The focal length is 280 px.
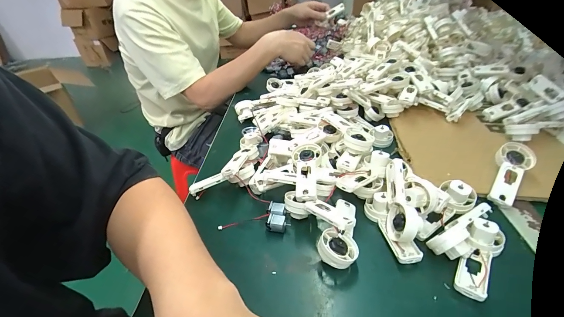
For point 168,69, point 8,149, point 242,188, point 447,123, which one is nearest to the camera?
point 8,149

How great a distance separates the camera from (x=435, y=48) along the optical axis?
0.59m

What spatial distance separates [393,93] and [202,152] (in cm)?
61.1

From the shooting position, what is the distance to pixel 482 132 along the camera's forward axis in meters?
0.45

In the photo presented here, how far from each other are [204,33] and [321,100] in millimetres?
505

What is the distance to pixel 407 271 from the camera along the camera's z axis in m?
0.28

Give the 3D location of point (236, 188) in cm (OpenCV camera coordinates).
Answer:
(-6.4, 4.3, 39.0)

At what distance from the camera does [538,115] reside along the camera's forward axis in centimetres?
40.6

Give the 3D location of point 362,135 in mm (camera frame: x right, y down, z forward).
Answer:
(108, -31, 370)

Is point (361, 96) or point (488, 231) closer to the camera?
point (488, 231)

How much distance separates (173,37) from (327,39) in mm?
435

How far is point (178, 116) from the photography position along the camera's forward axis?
86.5 centimetres

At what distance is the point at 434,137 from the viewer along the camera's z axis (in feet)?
1.57

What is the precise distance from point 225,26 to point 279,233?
0.89m

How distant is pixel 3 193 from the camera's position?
201mm

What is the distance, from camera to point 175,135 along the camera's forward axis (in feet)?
2.92

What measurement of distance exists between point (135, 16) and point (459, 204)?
2.371ft

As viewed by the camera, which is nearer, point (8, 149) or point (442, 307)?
point (8, 149)

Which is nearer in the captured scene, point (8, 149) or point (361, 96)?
point (8, 149)

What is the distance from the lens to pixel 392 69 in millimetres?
513

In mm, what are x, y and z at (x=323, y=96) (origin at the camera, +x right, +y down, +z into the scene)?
(76, -114, 510)

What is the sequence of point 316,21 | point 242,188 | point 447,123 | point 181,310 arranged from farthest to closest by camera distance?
point 316,21 > point 447,123 > point 242,188 > point 181,310

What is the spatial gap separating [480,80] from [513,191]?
290 mm
